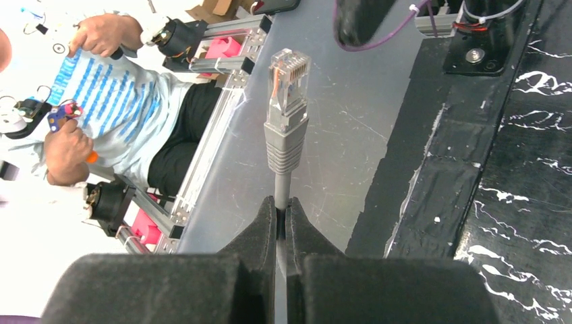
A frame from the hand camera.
Could you check which is nearer to the camera, the spot at (110, 204) or the spot at (430, 145)? Answer: spot at (430, 145)
How far away from the viewer does the spot at (300, 232) sit, in millimeters? Just the number. Answer: 95
Which would the camera see as farther away: the spot at (318, 33) or the spot at (85, 231)? Answer: spot at (85, 231)
Say the depth of the spot at (130, 172). Report lengths in millimeters. Just the number. Answer: 945
Can you tell how far the spot at (107, 88) is from the camera, in millimeters? Just the number. Answer: 848
Kindly provide the distance between the spot at (130, 172) and the spot at (430, 145). Report lengths in millimeters. Just the number. Answer: 898
